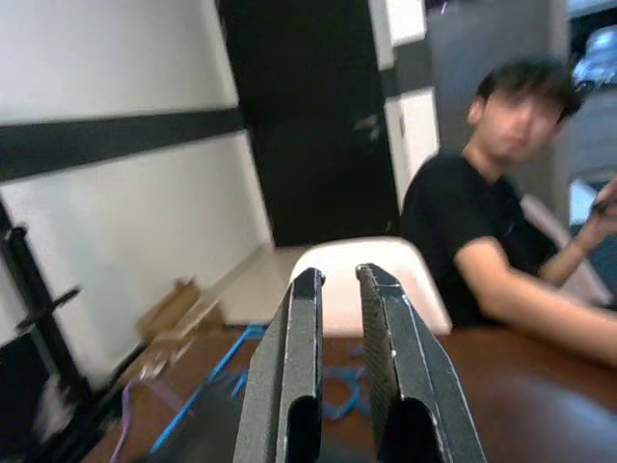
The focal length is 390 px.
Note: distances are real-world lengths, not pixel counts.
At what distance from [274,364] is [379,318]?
25 millimetres

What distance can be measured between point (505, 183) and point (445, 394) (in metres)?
0.894

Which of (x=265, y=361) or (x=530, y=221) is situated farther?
(x=530, y=221)

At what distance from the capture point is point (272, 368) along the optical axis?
2.88 inches

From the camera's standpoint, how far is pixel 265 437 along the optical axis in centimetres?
6.3

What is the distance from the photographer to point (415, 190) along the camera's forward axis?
831 mm

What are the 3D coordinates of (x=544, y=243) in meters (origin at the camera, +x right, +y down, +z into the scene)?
(0.528, 0.028, 0.888)

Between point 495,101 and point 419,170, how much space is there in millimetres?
196

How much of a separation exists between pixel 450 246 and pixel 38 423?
1.156 meters

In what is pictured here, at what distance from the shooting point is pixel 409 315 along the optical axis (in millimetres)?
84

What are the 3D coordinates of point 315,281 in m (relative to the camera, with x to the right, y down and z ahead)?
(0.001, 0.013, 0.099)

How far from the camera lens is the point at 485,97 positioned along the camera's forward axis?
0.795 metres

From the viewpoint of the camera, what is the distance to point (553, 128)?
0.752 m

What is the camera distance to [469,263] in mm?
690

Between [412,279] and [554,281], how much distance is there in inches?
13.53

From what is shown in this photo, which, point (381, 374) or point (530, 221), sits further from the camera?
point (530, 221)

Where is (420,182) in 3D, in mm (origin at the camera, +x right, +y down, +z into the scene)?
(226, -101, 819)

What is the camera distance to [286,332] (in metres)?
0.080

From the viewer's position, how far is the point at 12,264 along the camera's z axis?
0.953 metres

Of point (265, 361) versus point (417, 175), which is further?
point (417, 175)
